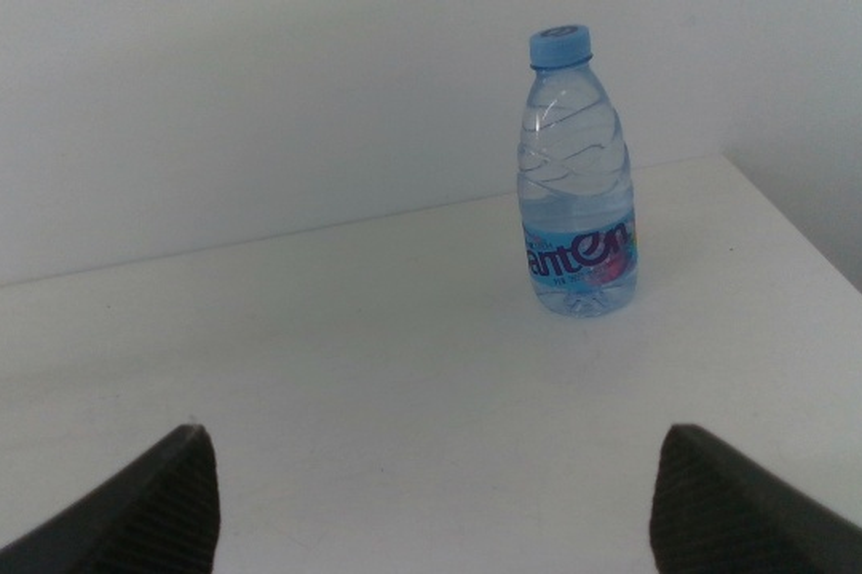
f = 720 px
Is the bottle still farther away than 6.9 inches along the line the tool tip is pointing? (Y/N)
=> Y
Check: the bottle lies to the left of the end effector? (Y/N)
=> N
